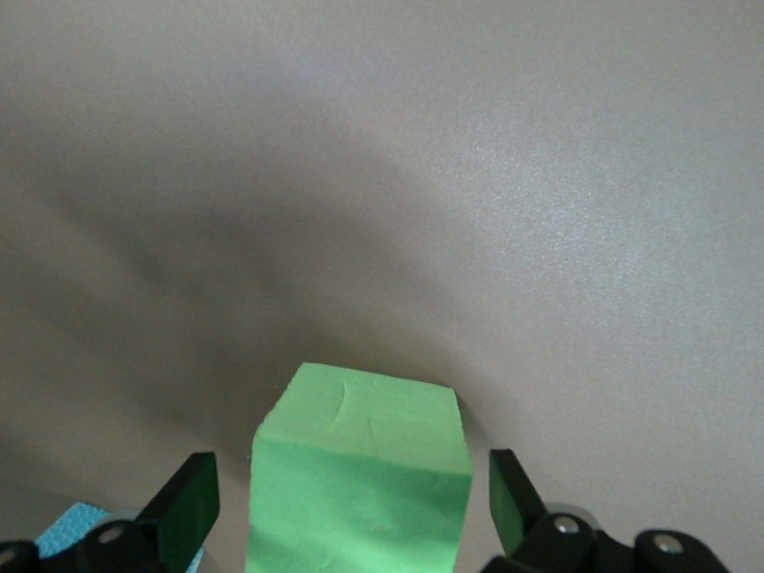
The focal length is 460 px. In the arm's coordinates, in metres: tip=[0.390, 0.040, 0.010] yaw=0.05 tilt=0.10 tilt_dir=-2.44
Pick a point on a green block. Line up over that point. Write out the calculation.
Green block: at (362, 468)
Going straight down, the gripper lands at: (354, 456)
Offset right in the picture ≈ 0.008 m
Offset up in the picture ≈ 0.020 m (measured parallel to the ground, though from here the point appears below the landing spot)
Picture right, in the arm's axes = (cos(yaw), sin(yaw)) = (cos(0.05), sin(0.05)) = (0.999, 0.050)
Picture up, in the arm's axes = (-sin(yaw), cos(yaw)) = (-0.050, 0.999)
Move = offset right · picture right + offset up · picture up = 0.008 · (0.999, 0.050) + 0.020 · (-0.050, 0.999) = (0.007, 0.020) m
Goal = tip + move = (0.390, 0.040) + (0.007, 0.020) = (0.397, 0.060) m
Length of the move = √(0.007² + 0.020²) = 0.021 m
Already lined up (within 0.02 m)? 0.021 ≥ 0.02, so no
